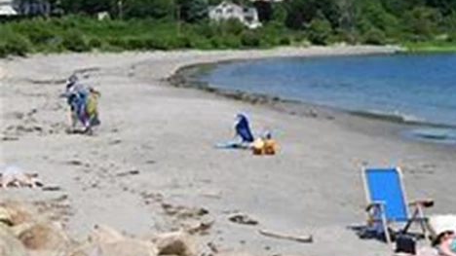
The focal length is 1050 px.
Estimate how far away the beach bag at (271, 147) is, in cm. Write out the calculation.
Opposite edges: (270, 138), (270, 155)
True span ≈ 31.7 cm
Span in the image = 155 - 138 = 17 px
Depth = focal length * true span / span in the image = 1050 * 31.7 / 17 = 1957.9 cm
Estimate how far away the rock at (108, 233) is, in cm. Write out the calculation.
Opposite edges: (88, 236), (125, 237)
True span ≈ 33.1 cm
Span in the image = sqrt((125 - 88)^2 + (237 - 236)^2) = 37 px
Depth = focal length * true span / span in the image = 1050 * 33.1 / 37 = 939.3 cm
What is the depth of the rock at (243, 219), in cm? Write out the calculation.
Opposite edges: (228, 217), (258, 222)
True span ≈ 37.6 cm
Span in the image = sqrt((258 - 228)^2 + (222 - 217)^2) = 30 px
Depth = focal length * true span / span in the image = 1050 * 37.6 / 30 = 1316.0 cm
